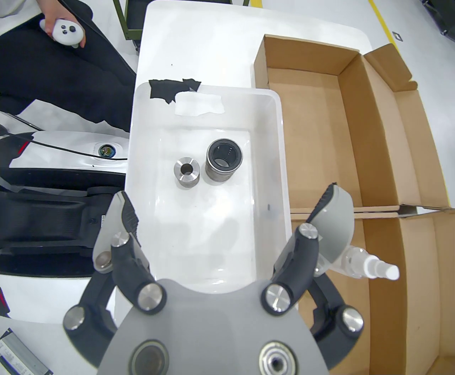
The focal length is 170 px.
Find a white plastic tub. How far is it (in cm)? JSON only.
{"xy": [212, 237], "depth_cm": 28.0}
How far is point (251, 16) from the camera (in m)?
0.391
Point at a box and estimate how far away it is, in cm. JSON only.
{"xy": [356, 126], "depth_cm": 33.3}
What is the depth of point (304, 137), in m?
0.334
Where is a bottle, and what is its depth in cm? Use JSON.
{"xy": [354, 262], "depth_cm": 19.2}
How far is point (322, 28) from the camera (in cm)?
41.1
